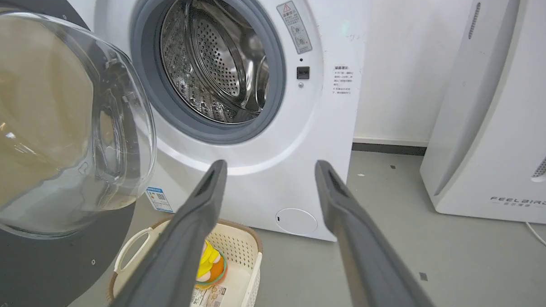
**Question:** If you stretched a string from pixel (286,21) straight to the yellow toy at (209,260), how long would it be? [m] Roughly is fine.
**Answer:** 0.51

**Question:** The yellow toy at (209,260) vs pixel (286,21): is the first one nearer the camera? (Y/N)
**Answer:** N.

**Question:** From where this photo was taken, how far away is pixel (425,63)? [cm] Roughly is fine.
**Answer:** 76

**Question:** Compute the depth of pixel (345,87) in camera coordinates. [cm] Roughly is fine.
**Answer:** 37

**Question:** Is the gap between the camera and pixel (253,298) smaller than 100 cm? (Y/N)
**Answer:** Y.

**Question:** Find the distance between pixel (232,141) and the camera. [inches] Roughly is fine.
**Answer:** 21

